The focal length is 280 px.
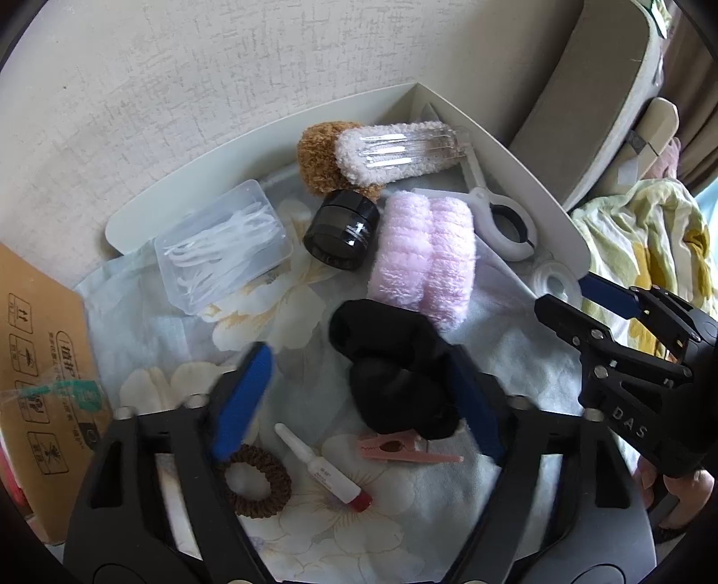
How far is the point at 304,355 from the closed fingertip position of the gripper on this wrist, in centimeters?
3.9

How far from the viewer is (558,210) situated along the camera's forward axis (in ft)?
0.488

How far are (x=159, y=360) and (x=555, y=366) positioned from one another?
0.266m

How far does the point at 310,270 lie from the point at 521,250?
143 mm

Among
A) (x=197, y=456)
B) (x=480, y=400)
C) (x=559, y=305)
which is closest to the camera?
(x=197, y=456)

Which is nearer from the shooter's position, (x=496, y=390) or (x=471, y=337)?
(x=496, y=390)

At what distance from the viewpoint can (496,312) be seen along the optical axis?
16.3 cm

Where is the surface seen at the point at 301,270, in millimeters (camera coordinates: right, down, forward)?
(-36, -11, 173)

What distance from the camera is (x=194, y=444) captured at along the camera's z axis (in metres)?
0.058

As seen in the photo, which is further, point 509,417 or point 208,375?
point 208,375

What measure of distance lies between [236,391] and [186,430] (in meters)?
0.024

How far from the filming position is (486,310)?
16.4 cm

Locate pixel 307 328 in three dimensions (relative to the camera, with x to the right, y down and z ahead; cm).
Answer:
(-3.0, 2.4, 15.9)

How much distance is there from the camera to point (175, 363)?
144 millimetres

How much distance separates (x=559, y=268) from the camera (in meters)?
0.160

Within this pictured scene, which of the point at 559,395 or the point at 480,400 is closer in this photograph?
the point at 480,400

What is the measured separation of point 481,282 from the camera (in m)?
0.166

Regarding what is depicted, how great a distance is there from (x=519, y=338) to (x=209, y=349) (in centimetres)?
19.8

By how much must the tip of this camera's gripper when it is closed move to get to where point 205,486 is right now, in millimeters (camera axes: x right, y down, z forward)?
(-38, 15, -83)

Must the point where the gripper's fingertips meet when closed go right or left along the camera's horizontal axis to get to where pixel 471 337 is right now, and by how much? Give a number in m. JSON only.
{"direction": "right", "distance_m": 0.070}

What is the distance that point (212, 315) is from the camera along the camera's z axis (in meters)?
0.159

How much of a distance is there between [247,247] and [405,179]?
0.389ft

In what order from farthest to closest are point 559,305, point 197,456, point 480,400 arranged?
point 559,305 > point 480,400 > point 197,456

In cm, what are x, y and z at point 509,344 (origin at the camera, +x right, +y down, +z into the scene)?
(9.7, 3.7, 15.6)

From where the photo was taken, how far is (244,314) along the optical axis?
0.162 meters

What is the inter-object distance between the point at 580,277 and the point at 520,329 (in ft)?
0.205
